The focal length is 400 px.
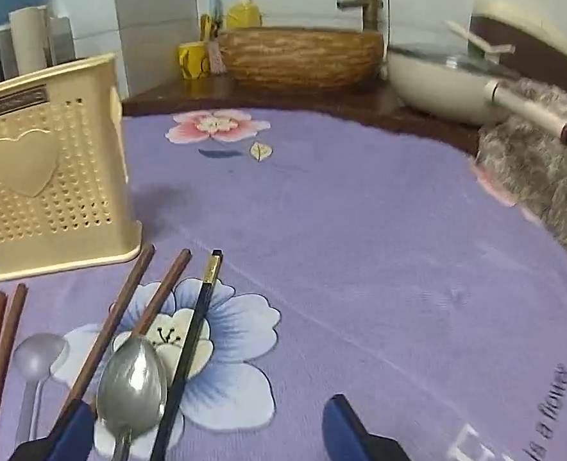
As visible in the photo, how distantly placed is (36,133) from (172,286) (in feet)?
0.468

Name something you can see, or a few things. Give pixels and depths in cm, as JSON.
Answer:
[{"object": "wicker basket", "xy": [301, 56], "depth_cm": 73.2}, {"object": "pan", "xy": [455, 78], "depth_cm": 62.0}, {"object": "steel spoon", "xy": [127, 399], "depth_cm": 17.1}, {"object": "black chopstick", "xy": [185, 367], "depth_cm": 20.2}]

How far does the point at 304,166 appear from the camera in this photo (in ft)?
1.464

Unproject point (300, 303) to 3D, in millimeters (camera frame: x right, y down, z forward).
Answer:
(11, 46, 250)

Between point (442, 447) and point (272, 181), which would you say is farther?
point (272, 181)

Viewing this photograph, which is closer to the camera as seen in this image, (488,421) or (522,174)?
(488,421)

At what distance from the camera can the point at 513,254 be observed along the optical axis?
0.300 m

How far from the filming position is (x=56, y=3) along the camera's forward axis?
797mm

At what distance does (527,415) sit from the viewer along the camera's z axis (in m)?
0.170

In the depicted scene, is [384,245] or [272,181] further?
[272,181]

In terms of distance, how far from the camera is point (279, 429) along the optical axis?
0.556 feet

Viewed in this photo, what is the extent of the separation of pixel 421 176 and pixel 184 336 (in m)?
0.318

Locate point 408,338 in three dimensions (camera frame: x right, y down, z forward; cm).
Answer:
(7.6, 6.0, 22.0)

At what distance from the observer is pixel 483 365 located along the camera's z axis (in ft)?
0.657

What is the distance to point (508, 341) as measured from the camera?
21.6 cm

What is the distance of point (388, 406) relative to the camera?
179mm

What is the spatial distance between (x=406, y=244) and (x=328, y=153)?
0.209m

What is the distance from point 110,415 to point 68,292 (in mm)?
124
